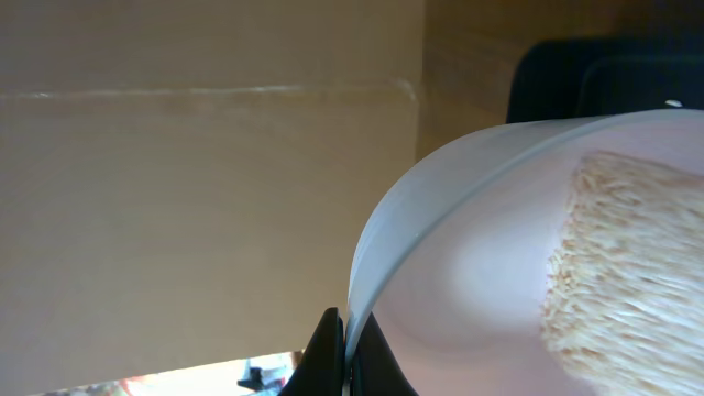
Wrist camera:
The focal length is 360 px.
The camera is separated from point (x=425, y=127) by 45.9cm.
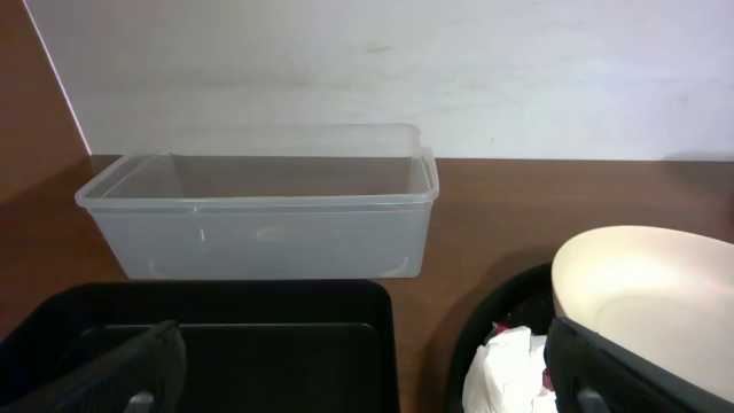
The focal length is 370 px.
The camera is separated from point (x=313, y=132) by 45.7cm.
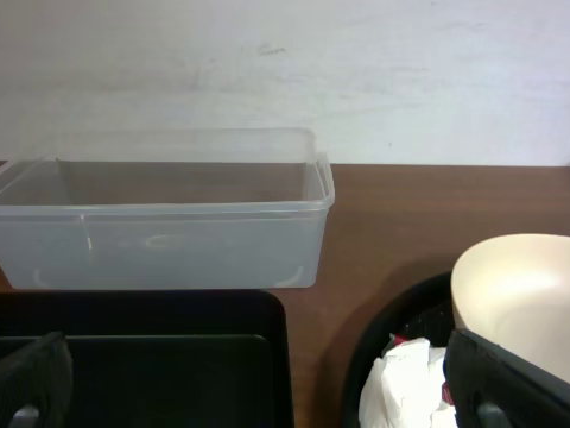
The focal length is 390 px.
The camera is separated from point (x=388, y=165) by 62.1cm.
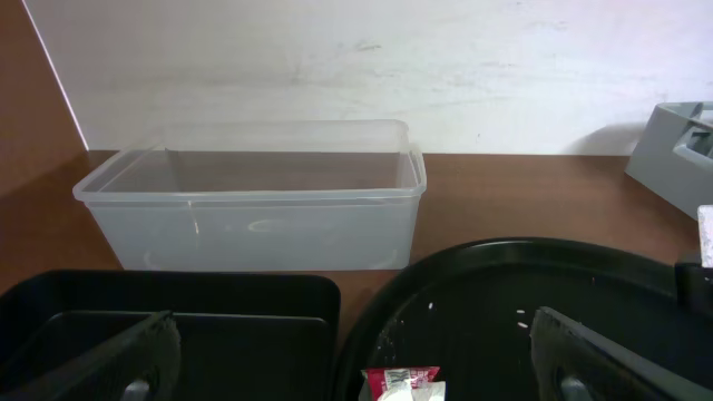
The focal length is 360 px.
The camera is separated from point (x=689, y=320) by 30.0cm.
